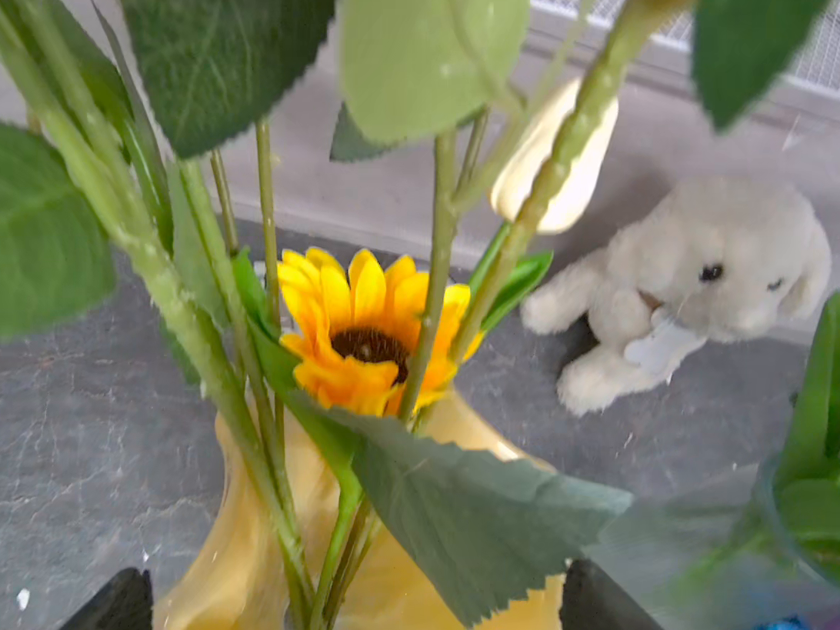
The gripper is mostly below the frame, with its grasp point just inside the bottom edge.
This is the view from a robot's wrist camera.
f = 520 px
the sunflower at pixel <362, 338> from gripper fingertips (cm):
8.4
